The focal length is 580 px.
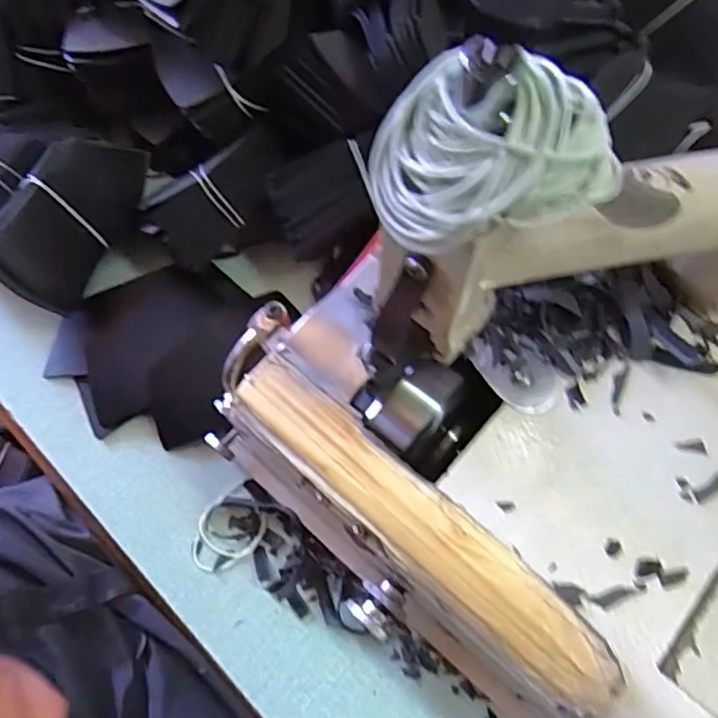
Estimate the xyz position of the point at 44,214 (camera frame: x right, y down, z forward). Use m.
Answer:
(-0.243, -0.112, 0.447)

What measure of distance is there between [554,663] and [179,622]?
26.9cm

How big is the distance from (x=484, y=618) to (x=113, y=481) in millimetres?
305

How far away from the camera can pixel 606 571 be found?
11.42 inches

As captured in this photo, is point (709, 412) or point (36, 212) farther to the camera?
point (36, 212)

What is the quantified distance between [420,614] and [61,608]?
0.818 ft

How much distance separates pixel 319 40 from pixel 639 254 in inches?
10.82

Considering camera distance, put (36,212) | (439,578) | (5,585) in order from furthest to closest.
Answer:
(36,212)
(5,585)
(439,578)

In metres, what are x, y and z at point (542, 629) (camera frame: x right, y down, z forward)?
(0.088, 0.130, 0.280)

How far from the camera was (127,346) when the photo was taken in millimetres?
487

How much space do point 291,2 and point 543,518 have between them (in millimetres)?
392

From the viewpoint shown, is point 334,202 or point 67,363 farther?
point 67,363

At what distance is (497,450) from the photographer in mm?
312

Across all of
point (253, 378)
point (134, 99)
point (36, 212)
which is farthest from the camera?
point (134, 99)

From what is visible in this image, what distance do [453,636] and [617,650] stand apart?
13.6cm

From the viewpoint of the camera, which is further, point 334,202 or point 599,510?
point 334,202

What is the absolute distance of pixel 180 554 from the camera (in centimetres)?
43.2

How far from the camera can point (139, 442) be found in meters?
0.466

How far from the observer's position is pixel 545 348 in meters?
0.334

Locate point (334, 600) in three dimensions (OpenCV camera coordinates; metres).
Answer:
(-0.017, 0.174, 0.417)

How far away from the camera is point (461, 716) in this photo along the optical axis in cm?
39.4

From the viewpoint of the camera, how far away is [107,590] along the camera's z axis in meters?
0.423

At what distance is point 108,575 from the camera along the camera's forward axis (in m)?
0.430
